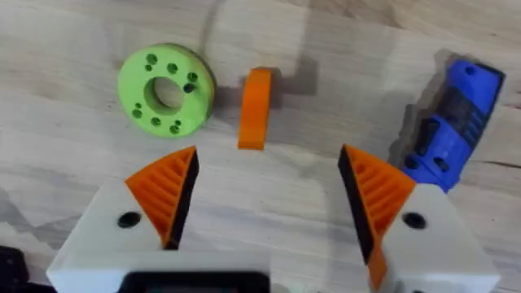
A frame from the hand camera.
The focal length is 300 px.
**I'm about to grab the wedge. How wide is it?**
Approximately 2.1 cm.

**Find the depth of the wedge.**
Approximately 23.0 cm.

